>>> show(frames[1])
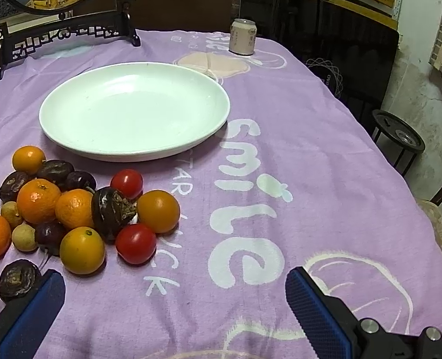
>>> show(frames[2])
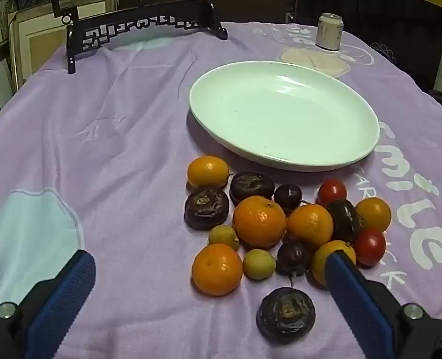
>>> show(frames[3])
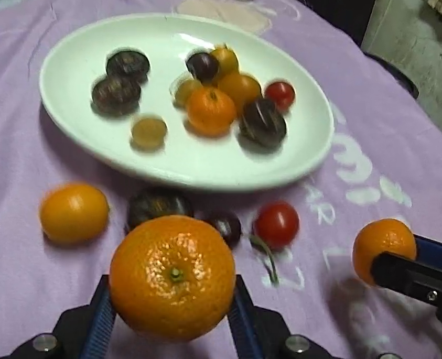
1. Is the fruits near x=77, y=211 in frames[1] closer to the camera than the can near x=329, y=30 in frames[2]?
yes
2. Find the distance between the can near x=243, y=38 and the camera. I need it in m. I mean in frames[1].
about 0.59 m
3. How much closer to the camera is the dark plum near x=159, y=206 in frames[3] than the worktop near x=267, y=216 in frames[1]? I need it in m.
0.07 m
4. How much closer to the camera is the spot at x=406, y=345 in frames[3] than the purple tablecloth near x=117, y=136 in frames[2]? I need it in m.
0.16 m
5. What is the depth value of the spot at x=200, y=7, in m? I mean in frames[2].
about 0.63 m
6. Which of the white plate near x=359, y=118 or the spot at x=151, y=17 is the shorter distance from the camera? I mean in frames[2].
the white plate near x=359, y=118
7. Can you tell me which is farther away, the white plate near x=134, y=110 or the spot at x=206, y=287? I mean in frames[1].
the white plate near x=134, y=110
